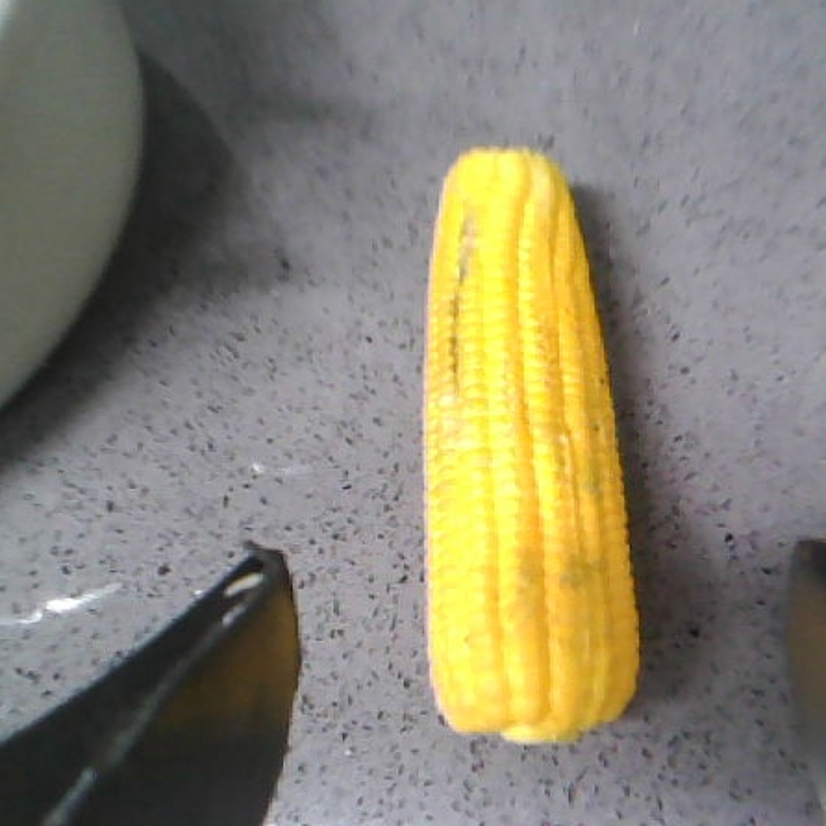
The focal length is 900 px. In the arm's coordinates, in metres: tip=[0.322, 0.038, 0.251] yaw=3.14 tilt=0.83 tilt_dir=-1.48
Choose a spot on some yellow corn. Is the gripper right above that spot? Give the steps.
Yellow corn: at (532, 608)
Spot straight below the gripper: (586, 692)
Gap right in the image ≈ -0.011 m
Gap up in the image ≈ 0.016 m
Image right, in the arm's axes = (cos(yaw), sin(yaw)) = (cos(3.14), sin(3.14)) = (-1.000, 0.002)
Image up, in the arm's axes = (-sin(yaw), cos(yaw)) = (-0.002, -1.000)
Move = gap right × image right + gap up × image up = -0.011 × (-1.000, 0.002) + 0.016 × (-0.002, -1.000) = (0.011, -0.016) m
Target = tip + move = (0.322, 0.038) + (0.011, -0.016) = (0.333, 0.022) m
Distance to move = √(0.011² + (-0.016)²) = 0.019 m
Lined up (within 0.02 m)? 0.019 < 0.02, so yes
